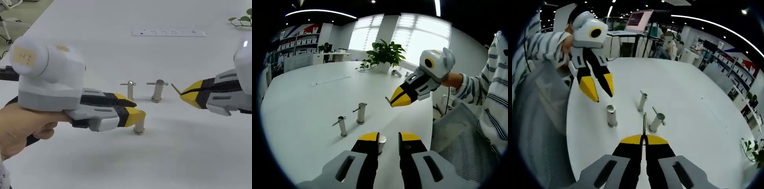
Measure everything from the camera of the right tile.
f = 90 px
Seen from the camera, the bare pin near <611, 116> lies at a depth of 17 cm.
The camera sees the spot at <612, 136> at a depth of 19 cm.
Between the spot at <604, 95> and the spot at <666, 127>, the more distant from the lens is the spot at <604, 95>.
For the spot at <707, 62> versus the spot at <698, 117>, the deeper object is the spot at <707, 62>.
